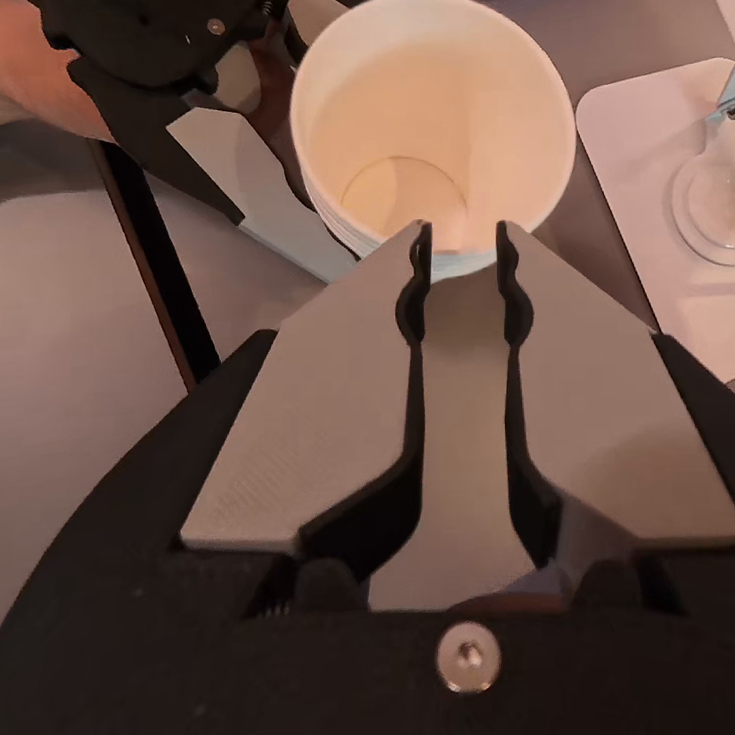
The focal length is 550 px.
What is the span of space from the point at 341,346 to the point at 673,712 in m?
0.064

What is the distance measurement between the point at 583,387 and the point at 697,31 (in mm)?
447

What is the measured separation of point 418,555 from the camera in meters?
0.329

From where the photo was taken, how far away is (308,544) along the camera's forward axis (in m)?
0.069

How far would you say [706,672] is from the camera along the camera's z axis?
0.049 m

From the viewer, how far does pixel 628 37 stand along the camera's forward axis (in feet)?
1.159

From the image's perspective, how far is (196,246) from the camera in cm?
32.7

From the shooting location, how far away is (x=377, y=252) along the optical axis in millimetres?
116

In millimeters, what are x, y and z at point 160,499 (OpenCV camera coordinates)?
(-24, 15, 76)

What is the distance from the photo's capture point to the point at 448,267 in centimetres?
17.2

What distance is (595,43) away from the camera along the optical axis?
351mm

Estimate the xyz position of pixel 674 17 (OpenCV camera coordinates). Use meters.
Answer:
(0.240, -0.274, 0.357)

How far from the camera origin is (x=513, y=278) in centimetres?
10.6

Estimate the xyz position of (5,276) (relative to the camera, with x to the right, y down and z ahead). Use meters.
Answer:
(-0.182, -0.053, 0.320)
